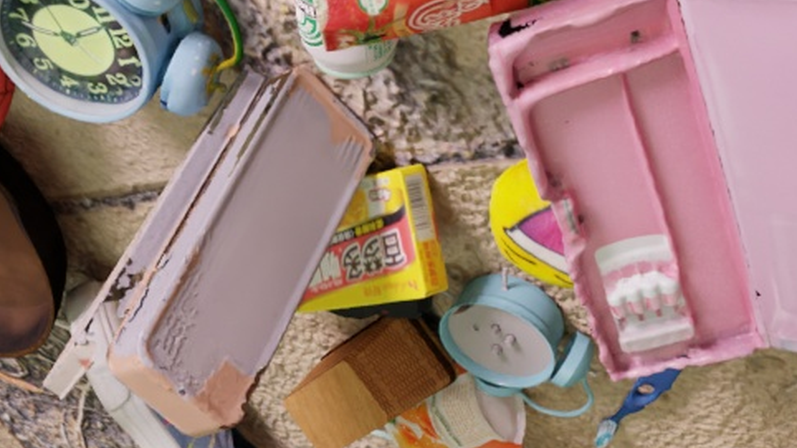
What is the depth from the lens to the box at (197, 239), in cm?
82.0
